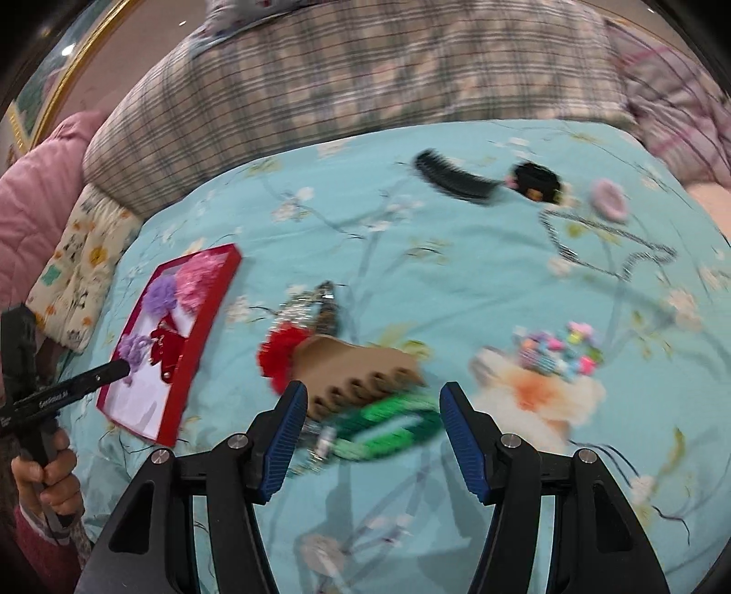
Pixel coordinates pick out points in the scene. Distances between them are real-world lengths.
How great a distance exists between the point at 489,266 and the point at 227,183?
1.667ft

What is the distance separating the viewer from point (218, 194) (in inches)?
18.26

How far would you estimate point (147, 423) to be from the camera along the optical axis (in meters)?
0.251

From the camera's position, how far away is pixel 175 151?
1.413 feet

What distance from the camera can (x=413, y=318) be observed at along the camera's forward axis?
0.230m

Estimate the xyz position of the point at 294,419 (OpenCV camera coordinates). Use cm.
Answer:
(-2.9, 4.0, 9.9)

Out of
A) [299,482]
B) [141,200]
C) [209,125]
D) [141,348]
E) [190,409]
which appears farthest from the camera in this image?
[141,200]

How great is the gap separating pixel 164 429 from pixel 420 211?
373mm

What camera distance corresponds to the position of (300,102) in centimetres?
39.5

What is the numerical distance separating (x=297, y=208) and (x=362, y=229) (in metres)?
0.136

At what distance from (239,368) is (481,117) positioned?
56.4 cm

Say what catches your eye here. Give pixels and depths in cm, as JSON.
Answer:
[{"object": "black comb", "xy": [452, 176], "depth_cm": 30.9}, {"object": "red flower clip", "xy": [279, 352], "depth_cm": 22.8}]

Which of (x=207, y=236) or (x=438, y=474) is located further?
(x=207, y=236)

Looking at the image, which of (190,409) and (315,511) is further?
(190,409)

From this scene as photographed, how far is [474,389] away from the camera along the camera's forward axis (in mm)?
174

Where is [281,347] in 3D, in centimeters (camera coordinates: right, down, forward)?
(-7.7, 2.9, 23.1)

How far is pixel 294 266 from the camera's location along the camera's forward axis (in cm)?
34.5

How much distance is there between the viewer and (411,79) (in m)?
0.369
